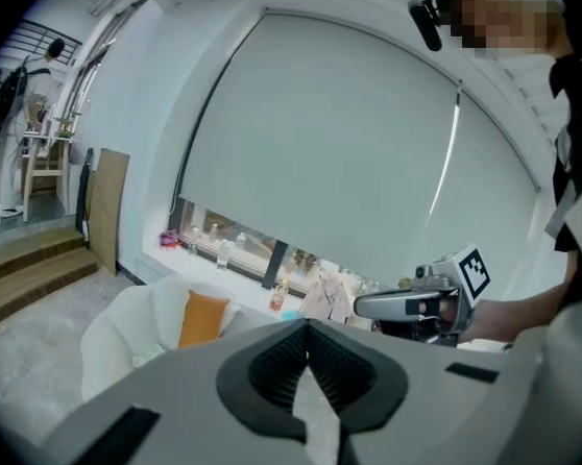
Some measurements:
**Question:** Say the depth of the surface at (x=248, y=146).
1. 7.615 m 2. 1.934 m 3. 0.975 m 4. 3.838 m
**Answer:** 3.

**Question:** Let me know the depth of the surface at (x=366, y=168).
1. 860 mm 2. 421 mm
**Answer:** 1.

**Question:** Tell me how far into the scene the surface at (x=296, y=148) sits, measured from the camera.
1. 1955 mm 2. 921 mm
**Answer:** 2.

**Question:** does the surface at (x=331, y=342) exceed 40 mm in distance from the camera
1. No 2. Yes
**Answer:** 2.

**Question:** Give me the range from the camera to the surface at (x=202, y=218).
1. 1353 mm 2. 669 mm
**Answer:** 1.

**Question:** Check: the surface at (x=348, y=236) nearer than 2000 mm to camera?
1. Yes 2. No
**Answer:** 1.

